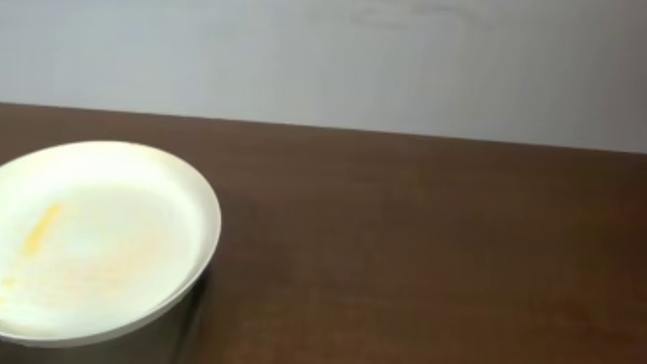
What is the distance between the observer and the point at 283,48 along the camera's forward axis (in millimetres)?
589

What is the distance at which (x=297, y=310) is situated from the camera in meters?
0.367

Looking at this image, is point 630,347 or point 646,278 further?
point 646,278

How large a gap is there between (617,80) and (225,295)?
1.509 ft

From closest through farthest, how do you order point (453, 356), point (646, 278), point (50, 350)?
point (50, 350)
point (453, 356)
point (646, 278)

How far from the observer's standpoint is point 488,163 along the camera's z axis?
0.592 meters

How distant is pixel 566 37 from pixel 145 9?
41.1cm

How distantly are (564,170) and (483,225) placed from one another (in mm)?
157

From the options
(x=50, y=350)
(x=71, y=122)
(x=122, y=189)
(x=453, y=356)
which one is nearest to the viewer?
(x=50, y=350)

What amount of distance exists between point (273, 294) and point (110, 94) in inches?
13.74

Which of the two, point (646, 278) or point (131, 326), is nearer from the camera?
point (131, 326)

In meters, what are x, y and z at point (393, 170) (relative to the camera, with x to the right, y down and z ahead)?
(0.063, -0.011, 0.558)

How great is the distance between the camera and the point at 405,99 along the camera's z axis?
2.033 ft

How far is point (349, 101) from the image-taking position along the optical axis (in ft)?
2.031

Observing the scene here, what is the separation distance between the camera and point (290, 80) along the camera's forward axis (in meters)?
0.606

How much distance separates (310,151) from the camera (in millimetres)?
574

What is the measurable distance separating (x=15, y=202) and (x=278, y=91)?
30.7 centimetres

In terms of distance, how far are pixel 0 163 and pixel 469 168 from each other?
0.437 meters

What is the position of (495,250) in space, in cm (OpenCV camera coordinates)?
(12.6, 5.1, 45.8)

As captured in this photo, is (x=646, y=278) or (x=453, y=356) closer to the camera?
(x=453, y=356)

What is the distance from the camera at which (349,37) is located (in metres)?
0.587

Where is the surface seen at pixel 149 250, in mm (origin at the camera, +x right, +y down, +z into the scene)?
(-116, 46, 370)

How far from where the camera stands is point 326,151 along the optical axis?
0.578 meters
